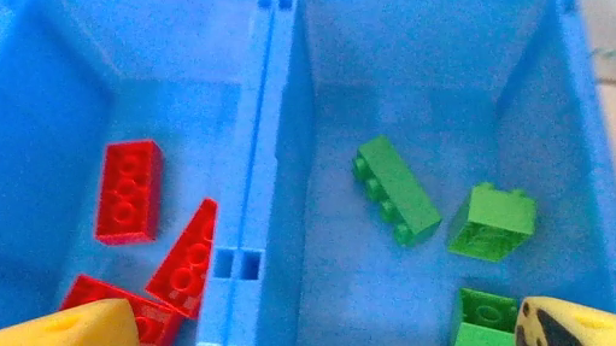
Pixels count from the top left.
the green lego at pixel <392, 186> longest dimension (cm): 6.7
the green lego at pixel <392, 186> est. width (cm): 2.9
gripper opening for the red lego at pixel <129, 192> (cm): 3.7
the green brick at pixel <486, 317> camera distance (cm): 26.2
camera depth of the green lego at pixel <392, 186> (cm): 28.1
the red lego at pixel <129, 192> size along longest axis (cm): 6.6
